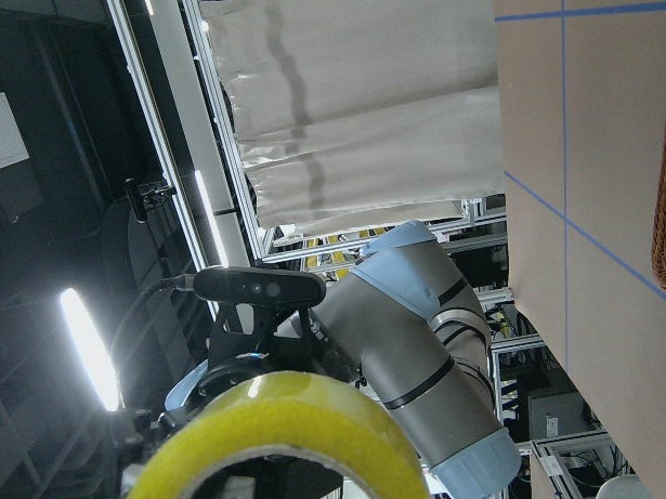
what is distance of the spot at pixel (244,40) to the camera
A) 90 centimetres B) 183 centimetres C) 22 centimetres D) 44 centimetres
B) 183 centimetres
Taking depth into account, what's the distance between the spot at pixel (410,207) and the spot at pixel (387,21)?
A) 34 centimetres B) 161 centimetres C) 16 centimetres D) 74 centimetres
D) 74 centimetres
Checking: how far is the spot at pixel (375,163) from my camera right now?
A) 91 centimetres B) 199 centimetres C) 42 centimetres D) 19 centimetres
B) 199 centimetres
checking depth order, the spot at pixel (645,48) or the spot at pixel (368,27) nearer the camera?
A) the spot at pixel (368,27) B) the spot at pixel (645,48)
B) the spot at pixel (645,48)
